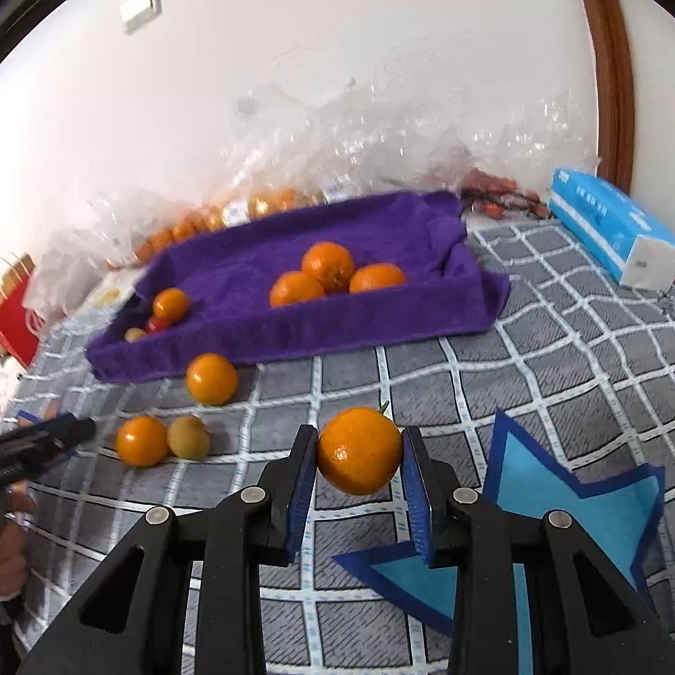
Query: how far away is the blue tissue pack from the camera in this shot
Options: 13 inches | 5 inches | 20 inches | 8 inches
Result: 8 inches
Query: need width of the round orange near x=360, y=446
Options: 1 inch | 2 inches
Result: 1 inch
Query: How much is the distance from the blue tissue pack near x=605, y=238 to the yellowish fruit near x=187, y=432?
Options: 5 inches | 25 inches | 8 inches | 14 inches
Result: 14 inches
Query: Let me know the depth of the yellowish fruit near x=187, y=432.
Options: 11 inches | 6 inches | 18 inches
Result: 6 inches
